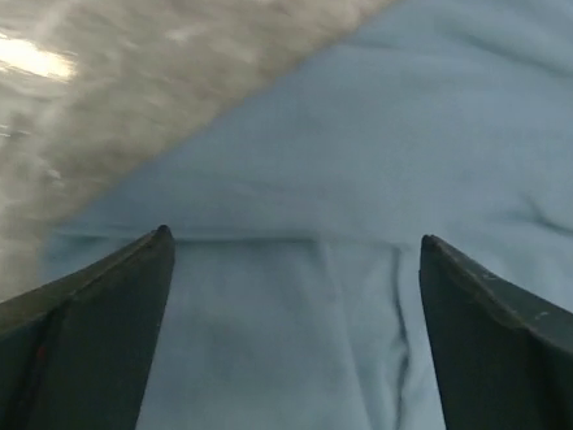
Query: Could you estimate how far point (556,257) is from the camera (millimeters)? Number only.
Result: 329
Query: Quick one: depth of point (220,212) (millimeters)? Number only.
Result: 234
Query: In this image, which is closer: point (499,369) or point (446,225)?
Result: point (499,369)
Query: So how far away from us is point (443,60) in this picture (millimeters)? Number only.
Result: 258
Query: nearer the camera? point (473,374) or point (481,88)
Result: point (473,374)
